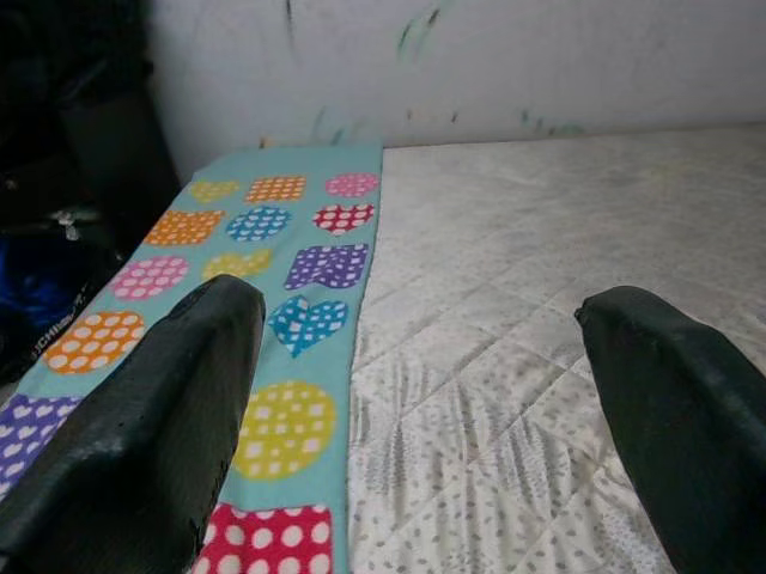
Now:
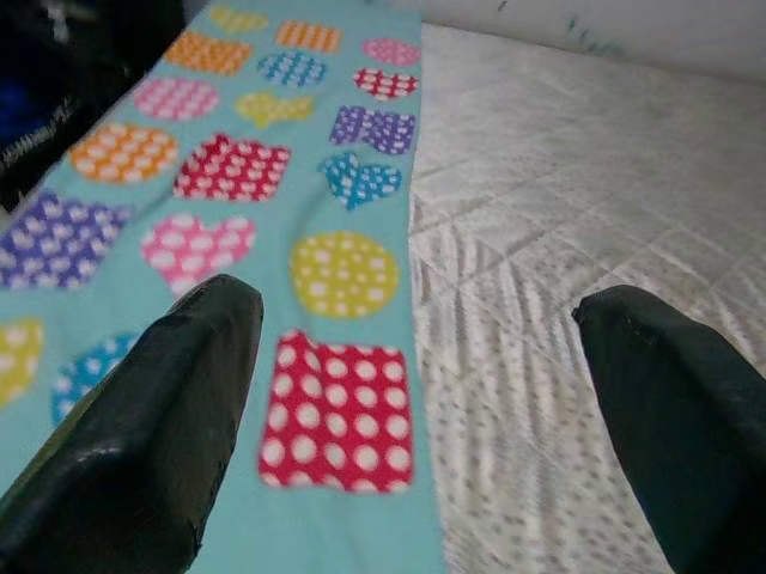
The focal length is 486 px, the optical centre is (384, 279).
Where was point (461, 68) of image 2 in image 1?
[419, 184]
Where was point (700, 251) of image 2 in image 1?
hidden
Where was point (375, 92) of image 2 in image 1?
[333, 228]
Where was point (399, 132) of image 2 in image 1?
[352, 263]
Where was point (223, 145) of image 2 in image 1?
hidden
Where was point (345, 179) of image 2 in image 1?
[293, 325]
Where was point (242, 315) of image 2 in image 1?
on the gripper
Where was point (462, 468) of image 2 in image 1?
out of view
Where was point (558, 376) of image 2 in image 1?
[505, 507]
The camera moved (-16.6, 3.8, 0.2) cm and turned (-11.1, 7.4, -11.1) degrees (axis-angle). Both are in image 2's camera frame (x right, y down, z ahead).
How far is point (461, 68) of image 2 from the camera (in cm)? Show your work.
In image 1: (419, 184)
Lens distortion: small
With the camera's turn undone = (419, 184) rotated by (11.1, -7.4, 11.1) degrees = (385, 85)
Shift in x = 385 - 461 = -76 px
Pixels from centre = 385 - 384 = 1 px
Depth = (focal length * move right - pixels from centre * move ahead) / shift = (486 * (-16.6) - 1 * 0.2) / (-76) = (-8067.6 - 0.2) / (-76) = -8067.8 / (-76) = 106.2 cm
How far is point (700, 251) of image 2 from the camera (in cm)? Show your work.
In image 1: hidden, so can't triangulate
Estimated depth ~ 70.9 cm
